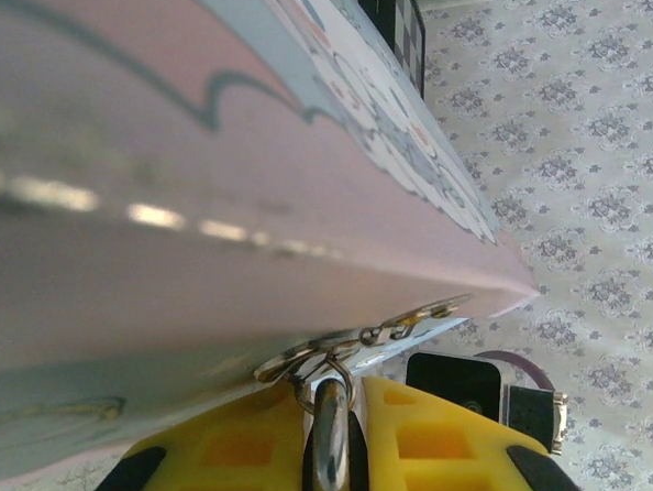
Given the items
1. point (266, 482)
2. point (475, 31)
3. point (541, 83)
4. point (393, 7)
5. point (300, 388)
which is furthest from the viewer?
point (475, 31)

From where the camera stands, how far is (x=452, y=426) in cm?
7.1

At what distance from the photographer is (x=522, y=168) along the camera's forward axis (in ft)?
2.08

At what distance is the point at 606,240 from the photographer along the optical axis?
58.7 centimetres

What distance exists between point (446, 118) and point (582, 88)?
193mm

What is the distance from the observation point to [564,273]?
0.60 metres

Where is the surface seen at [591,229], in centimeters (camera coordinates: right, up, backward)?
(37.0, 2.2, -59.4)

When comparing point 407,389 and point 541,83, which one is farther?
point 541,83

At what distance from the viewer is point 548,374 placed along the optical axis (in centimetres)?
59.4

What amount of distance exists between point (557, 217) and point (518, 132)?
0.14 m

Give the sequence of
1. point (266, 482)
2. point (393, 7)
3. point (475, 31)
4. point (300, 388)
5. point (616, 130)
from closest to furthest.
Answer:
point (266, 482) < point (300, 388) < point (393, 7) < point (616, 130) < point (475, 31)

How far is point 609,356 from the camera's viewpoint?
57.2 centimetres

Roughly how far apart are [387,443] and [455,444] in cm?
1.4

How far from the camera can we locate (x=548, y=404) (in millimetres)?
173

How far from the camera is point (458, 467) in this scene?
0.06 meters

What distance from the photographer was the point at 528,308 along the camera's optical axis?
61.2 centimetres

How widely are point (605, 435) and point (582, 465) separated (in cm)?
5.0

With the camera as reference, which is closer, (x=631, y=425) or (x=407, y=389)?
(x=407, y=389)

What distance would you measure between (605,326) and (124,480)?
663mm

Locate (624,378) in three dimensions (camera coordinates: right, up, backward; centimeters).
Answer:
(39.3, -17.5, -56.4)

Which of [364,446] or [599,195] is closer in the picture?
[364,446]

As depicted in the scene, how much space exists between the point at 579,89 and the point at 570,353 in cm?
37.7

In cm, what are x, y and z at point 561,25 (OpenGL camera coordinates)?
(35.1, 32.8, -63.2)
